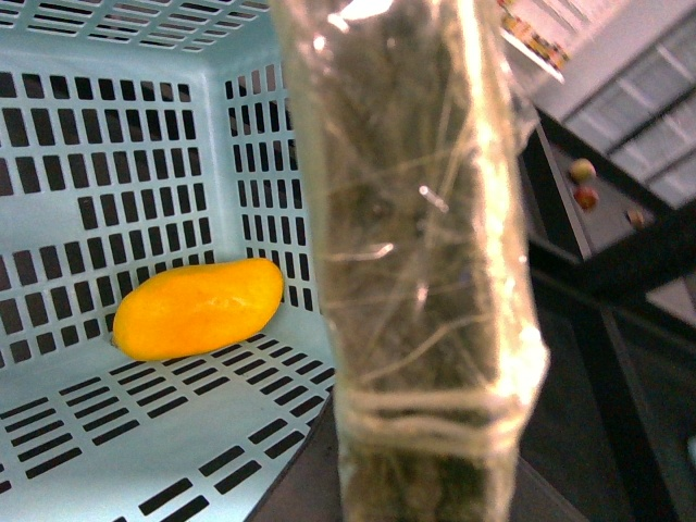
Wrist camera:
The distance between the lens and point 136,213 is 30 cm.
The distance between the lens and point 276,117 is 30 cm.
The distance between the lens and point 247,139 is 32 cm.
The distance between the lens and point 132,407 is 25 cm.
